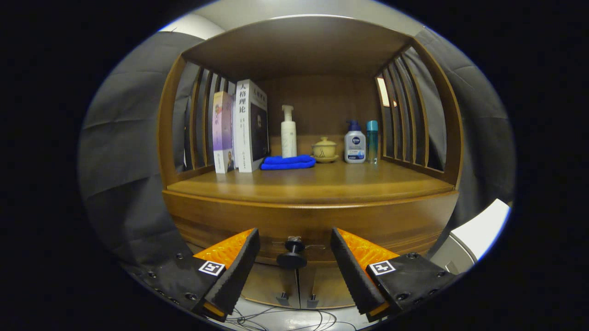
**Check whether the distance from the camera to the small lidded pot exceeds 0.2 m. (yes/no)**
yes

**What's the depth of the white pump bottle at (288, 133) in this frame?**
0.409 m

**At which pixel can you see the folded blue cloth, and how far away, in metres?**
(288, 160), 0.366 m

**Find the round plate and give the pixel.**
not found

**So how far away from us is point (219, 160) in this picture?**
0.334 m

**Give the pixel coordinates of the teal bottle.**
(372, 140)

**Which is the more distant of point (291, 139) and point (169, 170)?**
point (291, 139)

